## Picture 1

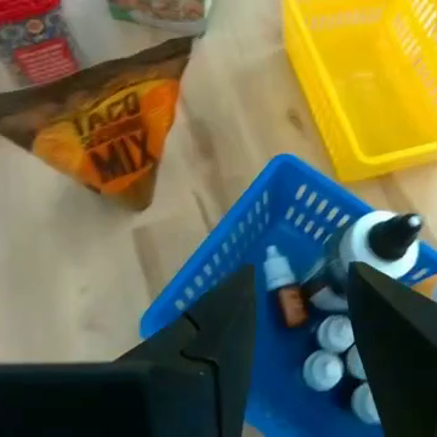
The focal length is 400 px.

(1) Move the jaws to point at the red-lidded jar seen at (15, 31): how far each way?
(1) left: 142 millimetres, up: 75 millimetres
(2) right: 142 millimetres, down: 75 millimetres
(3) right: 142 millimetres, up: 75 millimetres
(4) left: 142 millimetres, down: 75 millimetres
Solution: 1
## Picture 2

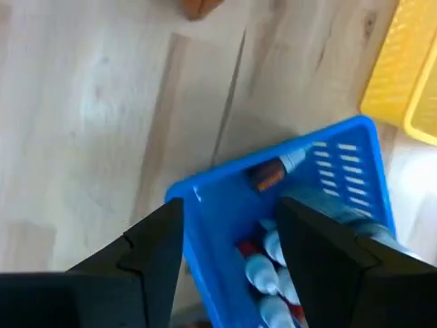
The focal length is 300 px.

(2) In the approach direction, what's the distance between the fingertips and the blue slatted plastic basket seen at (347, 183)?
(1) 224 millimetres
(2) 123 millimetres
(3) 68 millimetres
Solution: 3
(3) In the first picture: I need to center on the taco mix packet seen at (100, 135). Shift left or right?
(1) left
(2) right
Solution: 1
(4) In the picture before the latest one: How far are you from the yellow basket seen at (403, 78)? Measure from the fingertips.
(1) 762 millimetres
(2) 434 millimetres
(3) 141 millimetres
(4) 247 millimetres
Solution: 4
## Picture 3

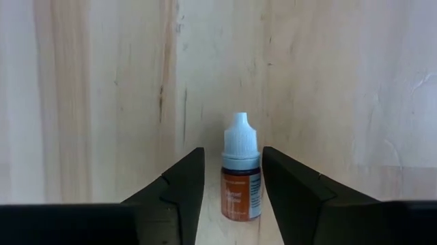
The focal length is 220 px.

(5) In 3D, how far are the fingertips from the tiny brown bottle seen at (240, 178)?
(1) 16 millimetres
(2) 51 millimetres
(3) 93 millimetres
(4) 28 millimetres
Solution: 1
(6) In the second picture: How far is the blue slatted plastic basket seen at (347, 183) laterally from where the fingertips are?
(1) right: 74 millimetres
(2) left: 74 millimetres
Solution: 1
